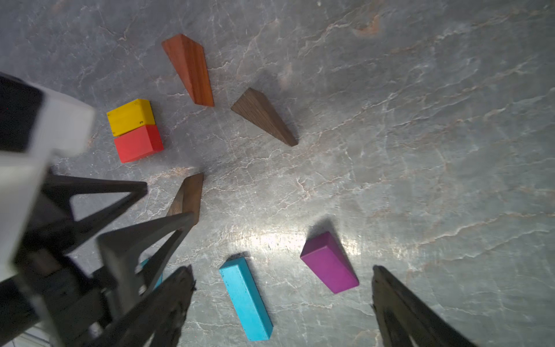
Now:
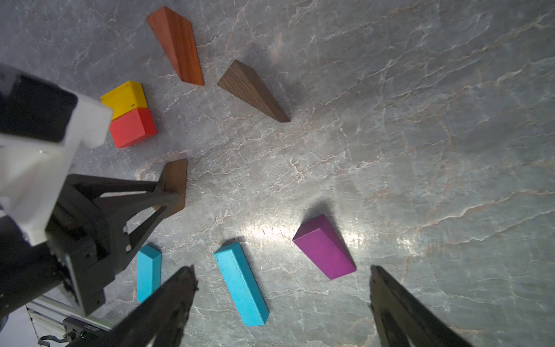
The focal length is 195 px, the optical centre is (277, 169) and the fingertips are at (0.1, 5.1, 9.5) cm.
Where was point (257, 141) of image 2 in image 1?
[265, 160]
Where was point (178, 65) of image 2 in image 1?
[192, 88]
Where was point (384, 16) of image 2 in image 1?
[386, 54]
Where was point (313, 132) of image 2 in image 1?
[319, 155]
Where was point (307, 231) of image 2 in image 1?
[314, 248]
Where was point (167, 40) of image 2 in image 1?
[182, 64]
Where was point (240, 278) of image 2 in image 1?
[245, 292]
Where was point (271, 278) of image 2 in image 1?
[276, 293]
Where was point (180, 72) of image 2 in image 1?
[193, 95]
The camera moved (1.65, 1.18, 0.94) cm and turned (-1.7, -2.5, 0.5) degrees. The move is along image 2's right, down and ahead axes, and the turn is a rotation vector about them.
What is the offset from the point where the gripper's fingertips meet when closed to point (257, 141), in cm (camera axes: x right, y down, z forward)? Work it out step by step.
In image 1: (265, 160)
Lens distortion: small
With the camera's turn undone = (265, 160) rotated by (1.7, 2.5, -0.5) degrees = (273, 154)
Disparity in x = 273 - 257 = 16 px
Pixels from centre = 273 - 277 = -4 px
Depth = (focal length * move right - pixels from centre * move ahead) / disparity = (195 * 1.65 - (-4) * 0.94) / 16 = (321.75 - (-3.76)) / 16 = 325.51 / 16 = 20.3 cm
Right of the camera ≈ -2.2 cm
Down from the camera ≈ -2.8 cm
From the fingertips = (right, down, depth) - fingertips = (-2.2, -2.8, 20.3) - (0.1, 5.1, 9.5) = (-2.3, -7.9, 10.8) cm
Between the fingers? no
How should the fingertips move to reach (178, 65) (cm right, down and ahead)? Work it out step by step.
In image 1: (192, 88)
Lens distortion: small
With the camera's turn undone = (192, 88) rotated by (1.7, 2.5, -0.5) degrees = (200, 83)
Disparity in x = 200 - 178 = 22 px
Pixels from centre = 200 - 277 = -77 px
Depth = (focal length * move right - pixels from centre * move ahead) / disparity = (195 * 1.65 - (-77) * 0.94) / 22 = (321.75 - (-72.38)) / 22 = 394.13 / 22 = 17.9 cm
Right of the camera ≈ -9.2 cm
Down from the camera ≈ -9.0 cm
From the fingertips = (right, down, depth) - fingertips = (-9.2, -9.0, 17.9) - (0.1, 5.1, 9.5) = (-9.3, -14.1, 8.4) cm
Between the fingers? no
